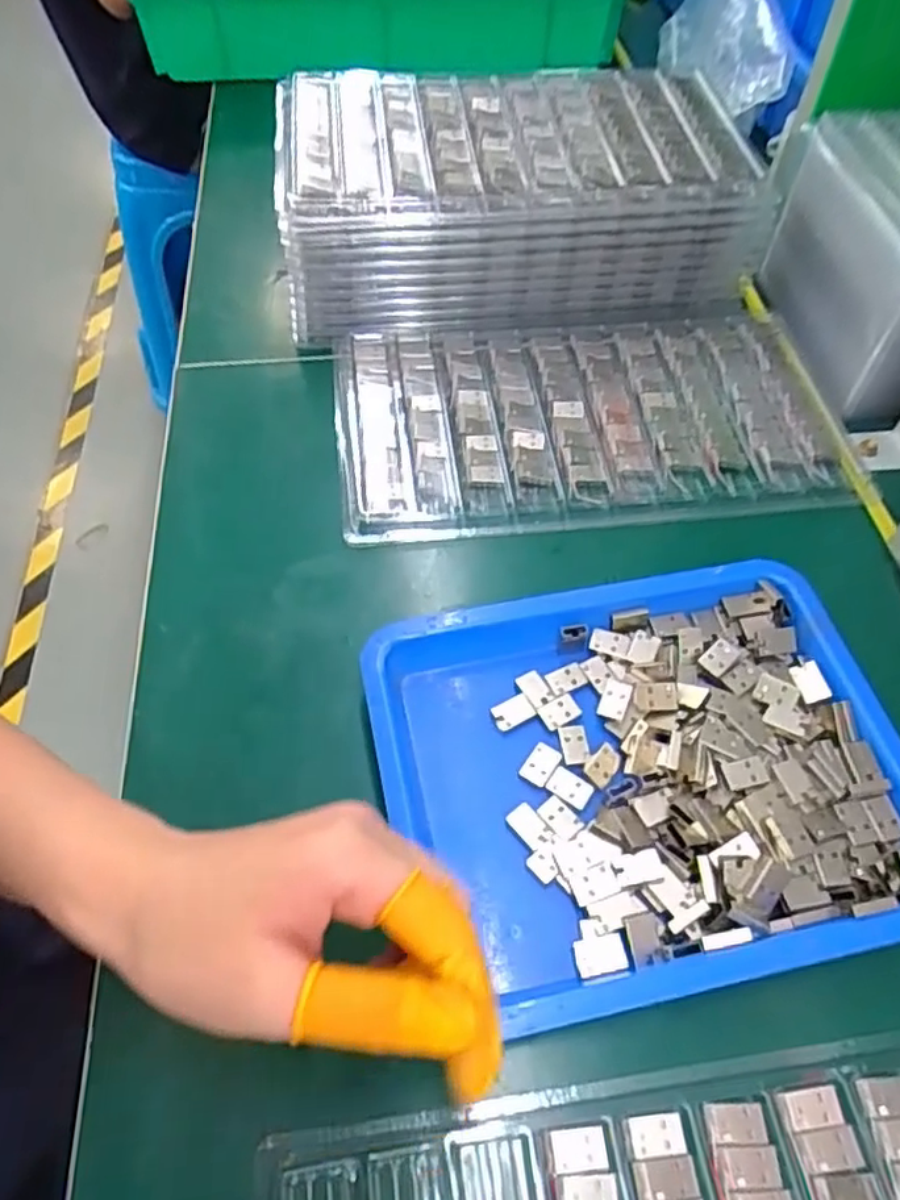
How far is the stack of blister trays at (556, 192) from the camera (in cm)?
52.3
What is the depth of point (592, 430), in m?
0.45
